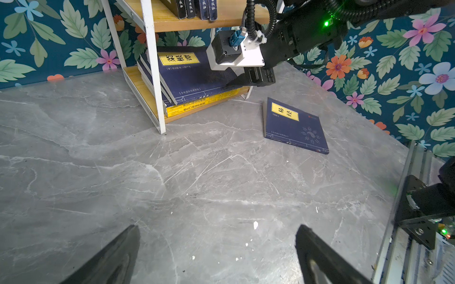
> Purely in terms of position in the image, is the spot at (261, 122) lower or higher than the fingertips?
Higher.
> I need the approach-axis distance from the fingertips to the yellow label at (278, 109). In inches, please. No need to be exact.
16 in.
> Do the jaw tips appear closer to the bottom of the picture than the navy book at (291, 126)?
Yes.
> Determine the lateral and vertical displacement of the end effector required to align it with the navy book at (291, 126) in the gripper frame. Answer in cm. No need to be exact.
22 cm right, 8 cm down.
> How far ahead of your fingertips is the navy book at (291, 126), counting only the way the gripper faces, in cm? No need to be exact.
37 cm.
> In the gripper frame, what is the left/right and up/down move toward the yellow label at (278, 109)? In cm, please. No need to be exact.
19 cm right, 4 cm down.
